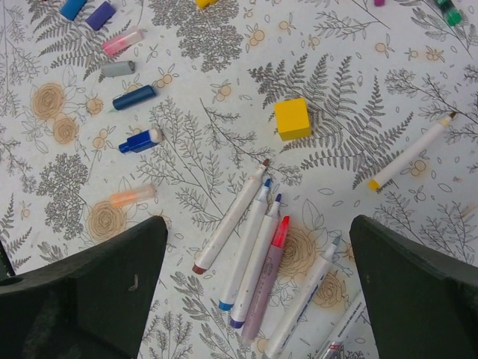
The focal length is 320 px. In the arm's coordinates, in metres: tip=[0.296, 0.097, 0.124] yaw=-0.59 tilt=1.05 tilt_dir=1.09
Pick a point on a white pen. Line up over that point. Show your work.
White pen: pixel (204, 261)
Spot straight below the gripper: (286, 228)
Offset right in the image ≈ -0.068 m
Offset up in the image ≈ -0.026 m
Image right, in the arm's axes = (cos(yaw), sin(yaw)) = (cos(-0.59), sin(-0.59)) = (0.831, -0.556)
Image up, in the arm's axes = (-sin(yaw), cos(yaw)) = (0.556, 0.831)
Move = offset right × image right + offset up × image up = -0.068 × (0.831, -0.556) + (-0.026) × (0.556, 0.831) = (-0.071, 0.016) m
Target = tip + move = (0.296, 0.097) + (-0.071, 0.016) = (0.225, 0.113) m
Length of the move = √((-0.071)² + 0.016²) = 0.073 m
Already lined up (within 0.02 m)? 0.073 ≥ 0.02, so no
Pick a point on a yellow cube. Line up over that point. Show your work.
Yellow cube: pixel (290, 110)
Spot straight below the gripper: (286, 228)
Offset right in the image ≈ 0.007 m
Offset up in the image ≈ 0.092 m
Image right, in the arm's axes = (cos(yaw), sin(yaw)) = (cos(-0.59), sin(-0.59)) = (0.831, -0.556)
Image up, in the arm's axes = (-sin(yaw), cos(yaw)) = (0.556, 0.831)
Move = offset right × image right + offset up × image up = 0.007 × (0.831, -0.556) + 0.092 × (0.556, 0.831) = (0.057, 0.073) m
Target = tip + move = (0.296, 0.097) + (0.057, 0.073) = (0.353, 0.170) m
Length of the move = √(0.057² + 0.073²) = 0.093 m
Already lined up (within 0.02 m)? 0.093 ≥ 0.02, so no
